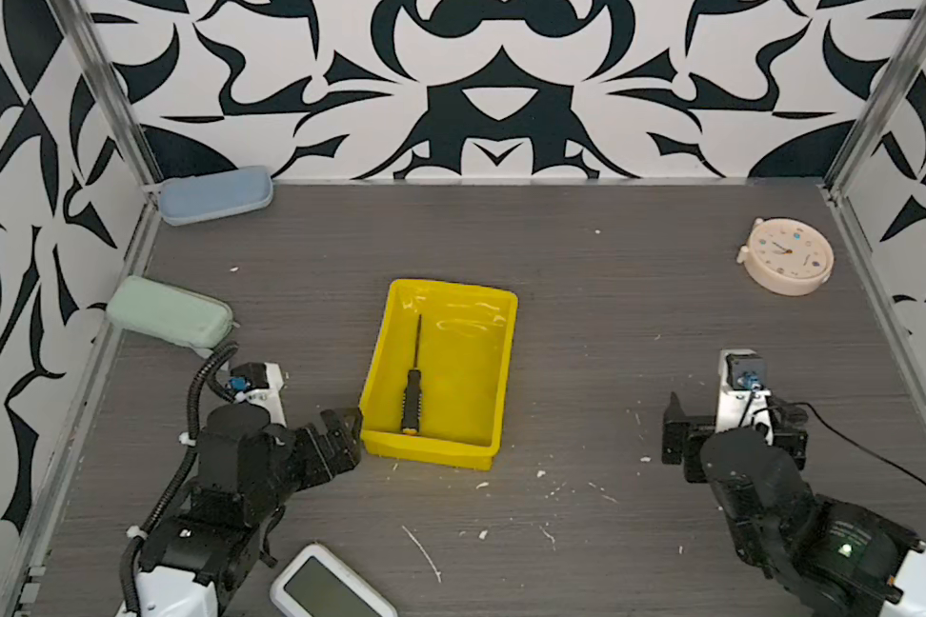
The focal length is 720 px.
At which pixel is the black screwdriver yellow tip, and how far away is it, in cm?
(412, 401), 94.5 cm
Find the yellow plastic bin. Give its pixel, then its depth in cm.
(467, 344), 103.9 cm
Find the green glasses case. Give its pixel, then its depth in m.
(177, 313), 1.039 m
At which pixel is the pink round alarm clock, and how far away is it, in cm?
(786, 257), 110.1 cm
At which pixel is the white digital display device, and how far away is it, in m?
(321, 592), 0.781 m
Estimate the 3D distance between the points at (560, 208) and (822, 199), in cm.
45.0
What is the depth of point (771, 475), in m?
0.57
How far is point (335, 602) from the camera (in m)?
0.78
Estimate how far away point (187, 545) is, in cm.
60.4
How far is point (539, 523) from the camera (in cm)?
87.3
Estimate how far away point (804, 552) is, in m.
0.57
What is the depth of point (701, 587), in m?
0.82
